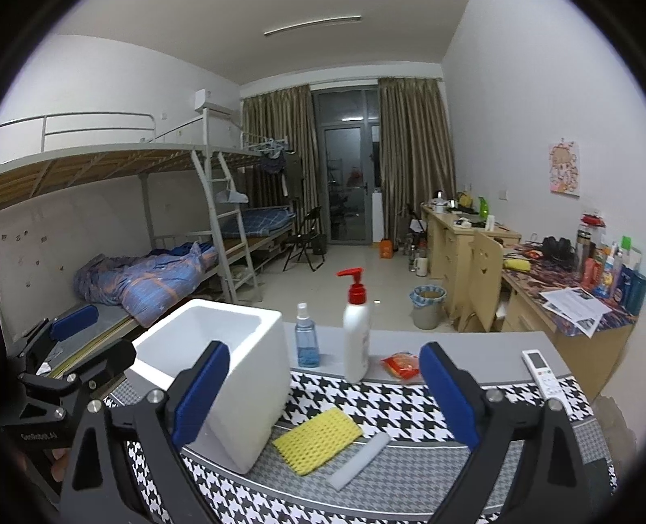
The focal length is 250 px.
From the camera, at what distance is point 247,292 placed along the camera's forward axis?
2.553 m

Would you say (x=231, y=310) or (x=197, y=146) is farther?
(x=197, y=146)

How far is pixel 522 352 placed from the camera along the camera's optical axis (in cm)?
36.4

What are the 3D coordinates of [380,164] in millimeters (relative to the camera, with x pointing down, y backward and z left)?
(-1498, -3529, -870)

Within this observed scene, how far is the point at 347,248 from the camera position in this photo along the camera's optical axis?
3.938 metres

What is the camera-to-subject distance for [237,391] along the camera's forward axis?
22.3cm

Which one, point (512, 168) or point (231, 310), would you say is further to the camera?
point (512, 168)

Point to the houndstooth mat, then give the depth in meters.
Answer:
(405,404), 0.331 meters

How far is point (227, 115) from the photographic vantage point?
130.93 inches

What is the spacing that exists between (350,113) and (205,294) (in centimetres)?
336.4

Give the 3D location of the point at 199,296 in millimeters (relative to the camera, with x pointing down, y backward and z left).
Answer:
(312, -2144, 1174)

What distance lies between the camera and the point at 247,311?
1.087ft

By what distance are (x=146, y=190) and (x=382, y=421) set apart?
2882 millimetres

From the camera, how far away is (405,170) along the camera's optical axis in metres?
3.371

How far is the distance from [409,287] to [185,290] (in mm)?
2051

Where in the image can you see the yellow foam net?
[319, 438]

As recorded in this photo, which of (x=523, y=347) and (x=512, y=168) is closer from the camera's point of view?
(x=523, y=347)

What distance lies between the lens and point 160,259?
1558 mm

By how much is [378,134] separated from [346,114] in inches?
24.19
